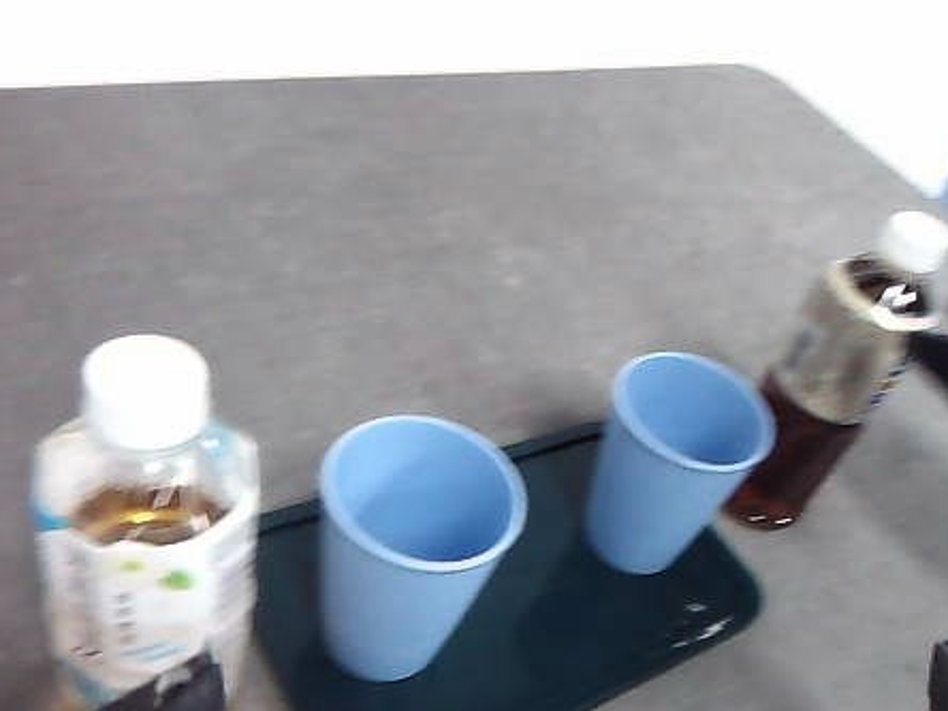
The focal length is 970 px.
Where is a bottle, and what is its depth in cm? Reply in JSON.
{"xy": [846, 357], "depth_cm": 49.8}
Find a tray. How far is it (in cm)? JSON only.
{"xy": [560, 633], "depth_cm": 50.2}
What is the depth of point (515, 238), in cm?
74.3
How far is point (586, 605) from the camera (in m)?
0.519
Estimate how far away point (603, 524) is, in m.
0.527
